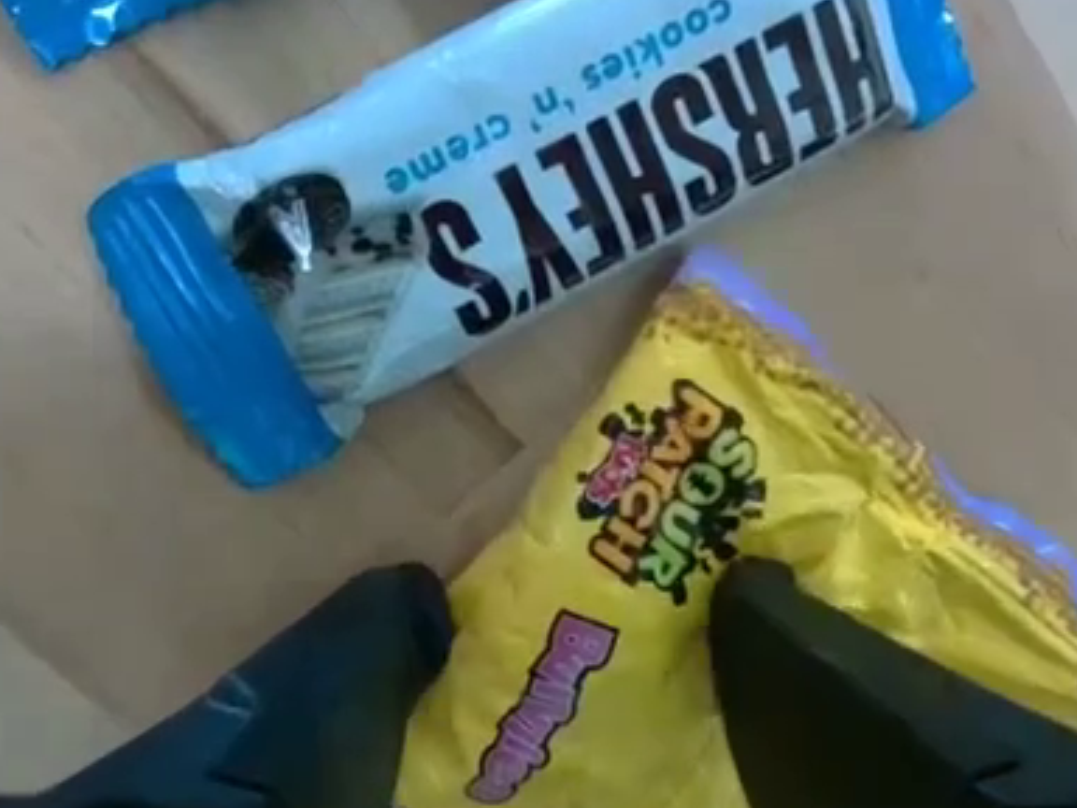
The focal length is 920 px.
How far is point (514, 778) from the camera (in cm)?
9.9
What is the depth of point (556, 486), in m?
0.096
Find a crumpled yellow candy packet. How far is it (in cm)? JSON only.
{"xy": [652, 697], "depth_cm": 10.0}
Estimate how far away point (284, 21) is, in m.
0.087
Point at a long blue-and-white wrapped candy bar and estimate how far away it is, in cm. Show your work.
Position in the image: (525, 178)
Edges: (476, 24), (602, 274)
Apparent span = √((602 − 476)² + (274 − 24)²) = 280 px
Real span ≈ 2.6 cm
Distance = focal length × real span / apparent span = 920 × 2.6 / 280 = 8.5 cm
